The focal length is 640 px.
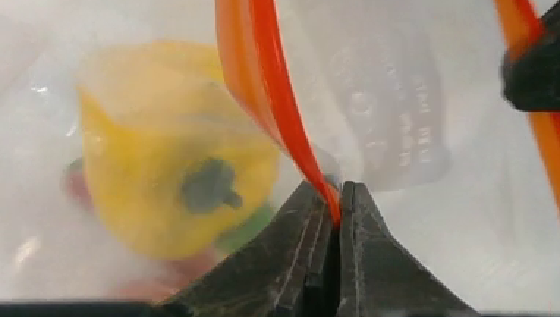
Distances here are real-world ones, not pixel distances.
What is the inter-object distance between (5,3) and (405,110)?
248 millimetres

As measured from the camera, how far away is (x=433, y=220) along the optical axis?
409 millimetres

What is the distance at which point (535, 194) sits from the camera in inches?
17.12

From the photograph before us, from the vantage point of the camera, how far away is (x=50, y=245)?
0.340 metres

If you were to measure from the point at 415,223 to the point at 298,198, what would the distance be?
0.289 metres

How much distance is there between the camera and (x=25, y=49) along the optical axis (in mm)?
368

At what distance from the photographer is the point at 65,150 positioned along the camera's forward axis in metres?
0.354

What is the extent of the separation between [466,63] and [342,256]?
0.381m

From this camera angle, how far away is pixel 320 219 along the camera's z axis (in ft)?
0.389

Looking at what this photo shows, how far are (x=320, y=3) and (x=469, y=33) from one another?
0.386 feet

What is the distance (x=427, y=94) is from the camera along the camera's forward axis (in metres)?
0.429

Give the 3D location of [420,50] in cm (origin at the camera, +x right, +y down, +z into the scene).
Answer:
(9.9, -7.6, 43.9)

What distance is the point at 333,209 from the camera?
0.416ft

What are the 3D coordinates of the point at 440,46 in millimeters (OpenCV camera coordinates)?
(117, -81, 448)

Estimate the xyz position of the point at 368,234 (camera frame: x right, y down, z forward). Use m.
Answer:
(0.015, 0.013, 0.108)

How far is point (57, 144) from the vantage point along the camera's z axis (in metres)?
0.355
